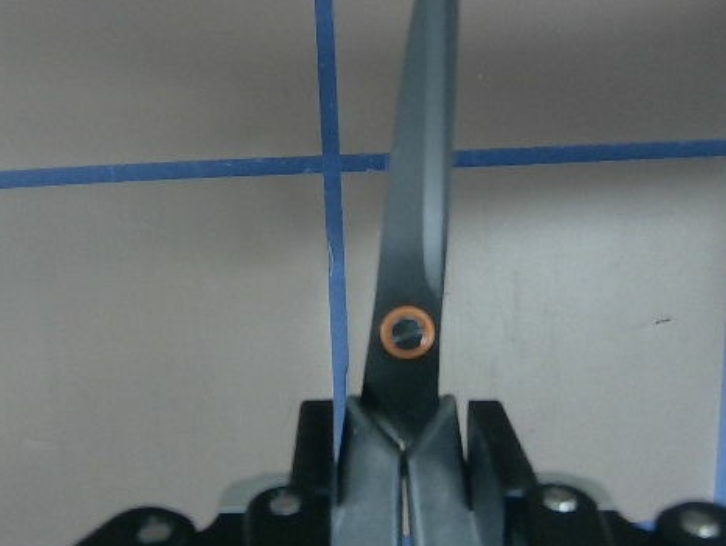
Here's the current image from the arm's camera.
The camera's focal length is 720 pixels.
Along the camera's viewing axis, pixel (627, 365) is 44 centimeters out.
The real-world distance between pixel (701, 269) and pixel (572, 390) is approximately 10 centimeters.
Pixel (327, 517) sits 12 centimeters from the camera.
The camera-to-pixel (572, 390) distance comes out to 44 centimeters.
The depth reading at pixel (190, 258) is 41 centimeters.
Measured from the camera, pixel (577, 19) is 39 centimeters away.
